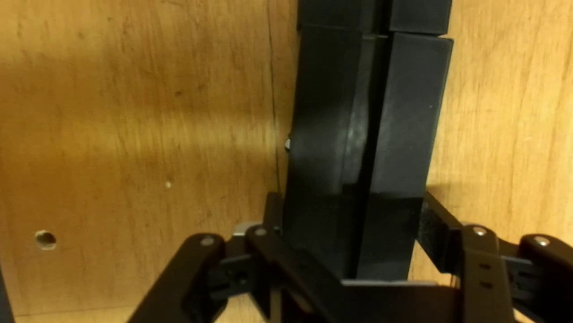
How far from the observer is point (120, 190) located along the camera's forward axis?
161 millimetres

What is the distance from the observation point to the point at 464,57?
157mm

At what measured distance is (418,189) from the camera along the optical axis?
156 mm

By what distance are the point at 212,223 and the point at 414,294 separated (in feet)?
0.351

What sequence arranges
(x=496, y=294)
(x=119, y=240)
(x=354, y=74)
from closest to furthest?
(x=496, y=294) < (x=354, y=74) < (x=119, y=240)

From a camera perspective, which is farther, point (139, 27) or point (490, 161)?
point (490, 161)

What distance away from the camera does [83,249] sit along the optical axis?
0.547 ft

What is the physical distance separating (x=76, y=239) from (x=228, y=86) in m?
0.109

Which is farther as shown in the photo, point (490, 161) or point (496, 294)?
point (490, 161)

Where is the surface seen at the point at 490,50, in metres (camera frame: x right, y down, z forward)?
(0.096, -0.054, 0.157)

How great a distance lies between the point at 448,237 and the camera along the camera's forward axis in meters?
0.131

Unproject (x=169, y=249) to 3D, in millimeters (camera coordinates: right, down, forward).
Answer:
(-61, 44, 169)

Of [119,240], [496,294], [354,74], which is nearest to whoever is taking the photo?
[496,294]

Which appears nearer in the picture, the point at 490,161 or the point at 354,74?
the point at 354,74

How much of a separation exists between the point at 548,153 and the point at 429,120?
0.245 ft

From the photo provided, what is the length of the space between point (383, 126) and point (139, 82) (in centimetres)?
11.3

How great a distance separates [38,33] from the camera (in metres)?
0.144

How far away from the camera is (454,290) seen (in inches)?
3.65

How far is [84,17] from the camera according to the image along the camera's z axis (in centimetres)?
14.3

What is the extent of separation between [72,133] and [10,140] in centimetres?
2.8

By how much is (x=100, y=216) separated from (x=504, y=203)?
20.9 cm

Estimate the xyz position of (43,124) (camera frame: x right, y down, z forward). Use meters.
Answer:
(-0.113, -0.018, 0.152)

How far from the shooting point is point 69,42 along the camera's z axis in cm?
14.5
